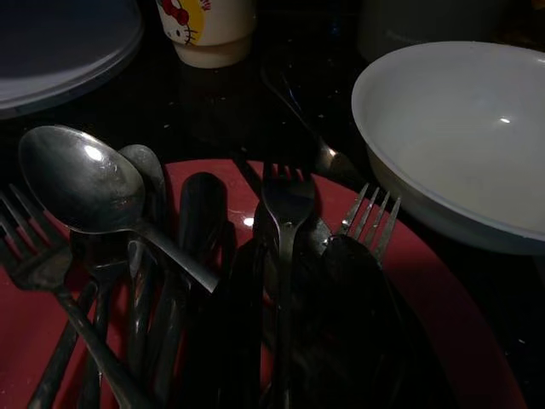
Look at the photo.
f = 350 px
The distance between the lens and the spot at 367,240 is 15 centimeters.
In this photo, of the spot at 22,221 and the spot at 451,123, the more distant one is the spot at 451,123.
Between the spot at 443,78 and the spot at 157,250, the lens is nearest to the spot at 157,250.
